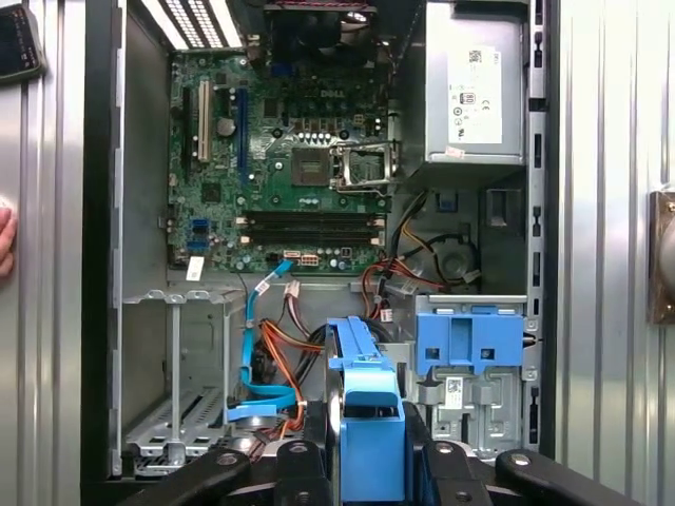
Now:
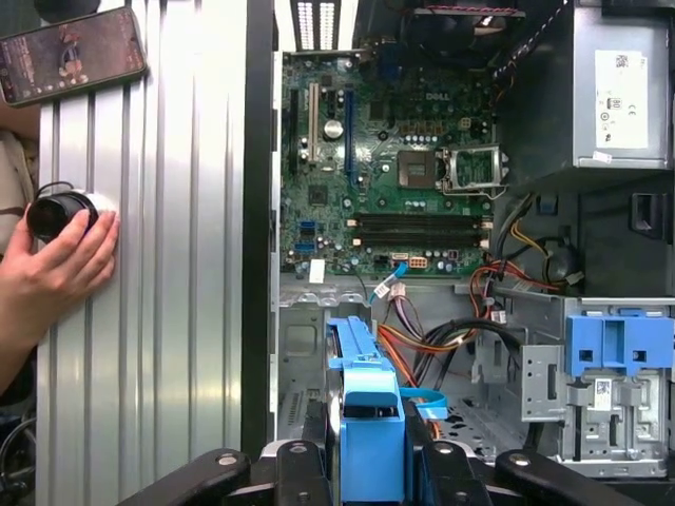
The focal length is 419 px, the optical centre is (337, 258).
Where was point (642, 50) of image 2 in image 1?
[496, 44]
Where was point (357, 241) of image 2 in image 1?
[245, 239]
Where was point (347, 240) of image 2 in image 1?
[239, 238]
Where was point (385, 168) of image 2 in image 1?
[278, 165]
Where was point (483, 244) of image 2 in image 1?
[374, 241]
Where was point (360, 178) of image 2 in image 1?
[251, 176]
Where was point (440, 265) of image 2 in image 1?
[332, 262]
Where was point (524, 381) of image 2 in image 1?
hidden
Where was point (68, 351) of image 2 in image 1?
out of view
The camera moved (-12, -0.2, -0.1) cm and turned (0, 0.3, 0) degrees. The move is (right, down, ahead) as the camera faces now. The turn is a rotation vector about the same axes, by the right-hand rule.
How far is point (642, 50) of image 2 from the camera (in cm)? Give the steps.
In image 1: (496, 44)
Lens distortion: small
With the camera's turn undone = (496, 44) rotated by (0, -0.3, 0) degrees = (493, 44)
Disparity in x = 493 − 642 = -149 px
Pixels from centre = 493 − 337 = 156 px
Depth = (focal length × move right − pixels from centre × move ahead) ÷ disparity = (419 × (-12) − 156 × (-0.1)) ÷ (-149) = (-5028 − (-15.6)) ÷ (-149) = -5012.4 ÷ (-149) = 33.6 cm
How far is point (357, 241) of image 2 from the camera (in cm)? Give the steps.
In image 1: (245, 239)
Lens distortion: small
With the camera's turn undone = (245, 239) rotated by (0, -0.3, 0) degrees = (243, 239)
Disparity in x = 243 − 357 = -114 px
Pixels from centre = 243 − 337 = -94 px
Depth = (focal length × move right − pixels from centre × move ahead) ÷ disparity = (419 × (-12) − (-94) × (-0.1)) ÷ (-114) = (-5028 − 9.4) ÷ (-114) = -5037.4 ÷ (-114) = 44.2 cm
